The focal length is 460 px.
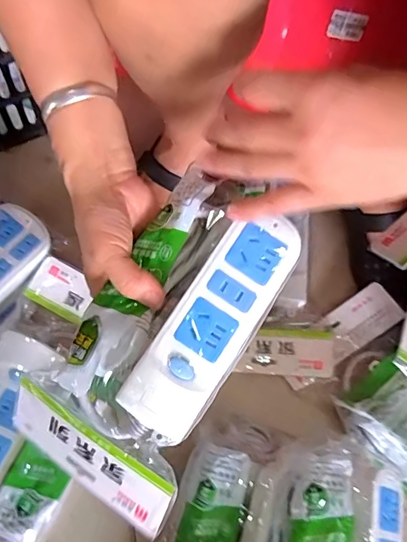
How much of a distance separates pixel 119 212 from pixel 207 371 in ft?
0.423

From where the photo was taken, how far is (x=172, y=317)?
0.311 meters

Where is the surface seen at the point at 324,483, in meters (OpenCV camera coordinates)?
(0.098, 0.172, 0.363)

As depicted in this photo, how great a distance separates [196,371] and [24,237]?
0.291 metres

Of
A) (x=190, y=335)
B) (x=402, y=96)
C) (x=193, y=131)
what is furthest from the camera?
(x=193, y=131)

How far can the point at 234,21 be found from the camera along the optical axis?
32.3 cm

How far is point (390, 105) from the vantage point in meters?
0.256

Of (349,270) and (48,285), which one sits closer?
(48,285)

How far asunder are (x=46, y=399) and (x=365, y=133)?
0.901 feet

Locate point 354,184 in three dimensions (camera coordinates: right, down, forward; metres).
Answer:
(0.086, -0.049, 0.280)

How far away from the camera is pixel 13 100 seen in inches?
23.49

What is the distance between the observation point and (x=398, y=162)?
0.868 feet

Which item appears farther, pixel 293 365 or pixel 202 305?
pixel 293 365

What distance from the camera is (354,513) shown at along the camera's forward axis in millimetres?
360

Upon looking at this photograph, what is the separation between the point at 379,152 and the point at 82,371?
22.5 centimetres

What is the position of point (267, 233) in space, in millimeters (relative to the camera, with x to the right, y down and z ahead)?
(44, -25, 334)

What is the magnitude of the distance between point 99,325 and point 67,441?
0.093m

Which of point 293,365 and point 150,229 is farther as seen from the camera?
point 293,365

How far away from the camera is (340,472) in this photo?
370mm

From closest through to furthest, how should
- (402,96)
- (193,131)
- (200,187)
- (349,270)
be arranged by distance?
(402,96), (200,187), (193,131), (349,270)

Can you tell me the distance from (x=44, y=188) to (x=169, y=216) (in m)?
0.355

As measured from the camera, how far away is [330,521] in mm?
351

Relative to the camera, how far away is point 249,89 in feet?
0.936
